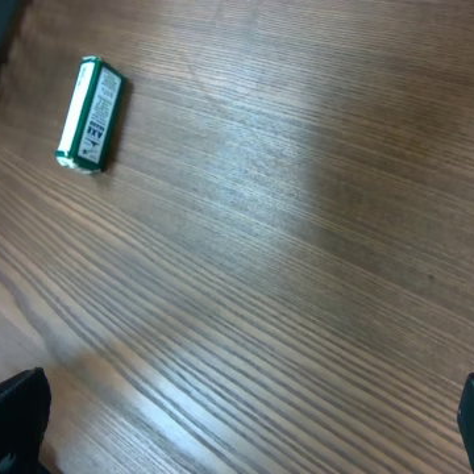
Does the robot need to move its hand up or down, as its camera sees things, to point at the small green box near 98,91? up
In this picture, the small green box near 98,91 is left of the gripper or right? left
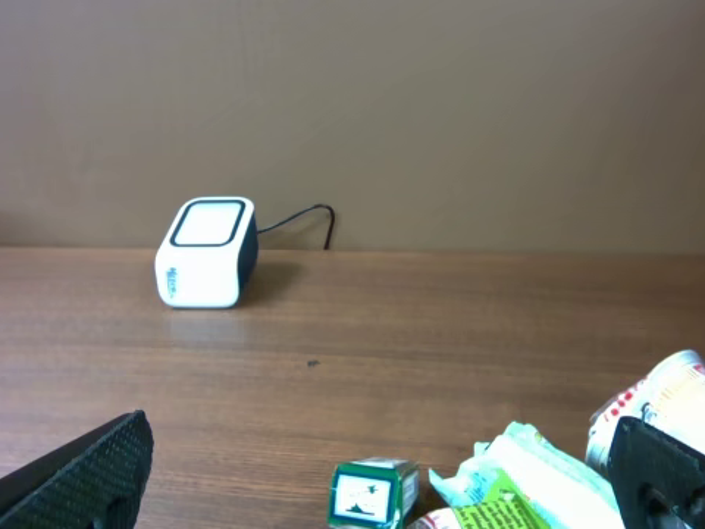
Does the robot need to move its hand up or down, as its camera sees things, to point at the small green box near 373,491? down
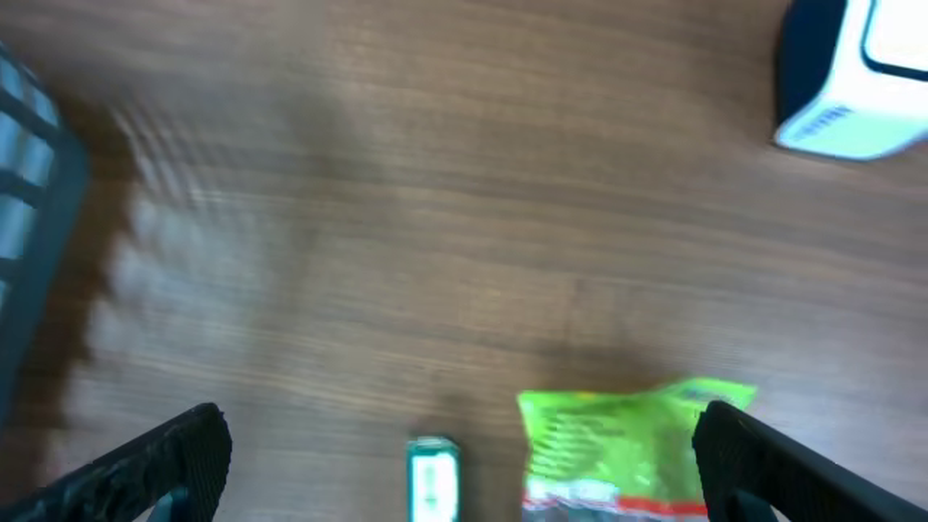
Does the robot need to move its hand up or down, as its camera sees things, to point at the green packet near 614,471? down
